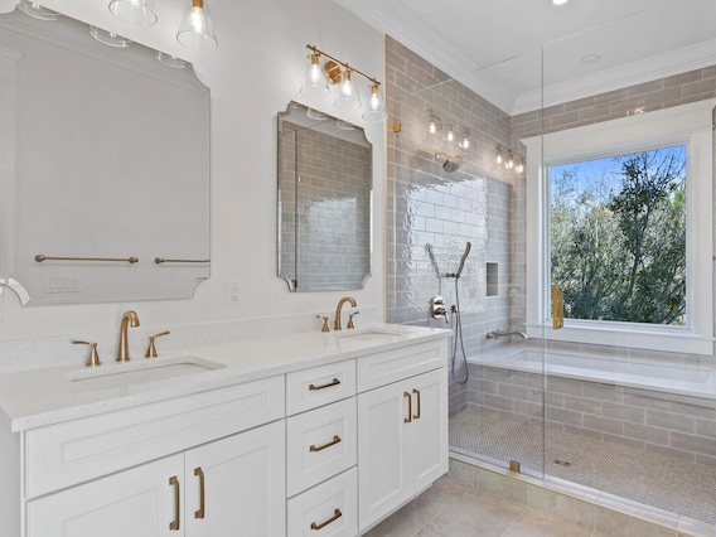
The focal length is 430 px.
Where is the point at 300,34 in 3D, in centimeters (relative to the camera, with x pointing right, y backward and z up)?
(-31, -237, 128)

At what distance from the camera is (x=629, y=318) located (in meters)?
3.00

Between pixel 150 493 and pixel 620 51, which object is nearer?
pixel 150 493

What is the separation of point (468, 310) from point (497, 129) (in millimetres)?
1462

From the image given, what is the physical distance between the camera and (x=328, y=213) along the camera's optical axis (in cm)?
254

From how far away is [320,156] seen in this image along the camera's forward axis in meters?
2.50

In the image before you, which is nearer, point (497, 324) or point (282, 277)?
point (282, 277)

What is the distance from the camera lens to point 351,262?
105 inches

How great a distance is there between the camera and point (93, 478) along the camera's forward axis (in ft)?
3.64

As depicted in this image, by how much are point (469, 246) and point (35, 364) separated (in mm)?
2727

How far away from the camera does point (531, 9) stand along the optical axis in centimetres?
281

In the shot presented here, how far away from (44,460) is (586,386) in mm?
3058

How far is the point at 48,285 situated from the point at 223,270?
2.20 ft

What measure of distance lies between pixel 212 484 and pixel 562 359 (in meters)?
2.60

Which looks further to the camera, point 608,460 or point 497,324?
point 497,324

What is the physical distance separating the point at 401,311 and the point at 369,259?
465 millimetres

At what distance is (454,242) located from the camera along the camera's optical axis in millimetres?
3275

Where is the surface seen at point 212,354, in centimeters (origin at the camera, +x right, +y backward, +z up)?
(-58, -172, -34)

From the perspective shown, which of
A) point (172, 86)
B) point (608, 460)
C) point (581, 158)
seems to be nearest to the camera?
point (172, 86)

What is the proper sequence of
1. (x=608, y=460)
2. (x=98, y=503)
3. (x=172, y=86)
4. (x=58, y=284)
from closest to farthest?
1. (x=98, y=503)
2. (x=58, y=284)
3. (x=172, y=86)
4. (x=608, y=460)

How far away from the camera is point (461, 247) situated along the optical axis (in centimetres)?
330

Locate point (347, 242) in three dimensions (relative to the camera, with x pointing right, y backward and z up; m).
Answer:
(-0.06, -2.65, 0.16)

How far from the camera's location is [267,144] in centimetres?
220
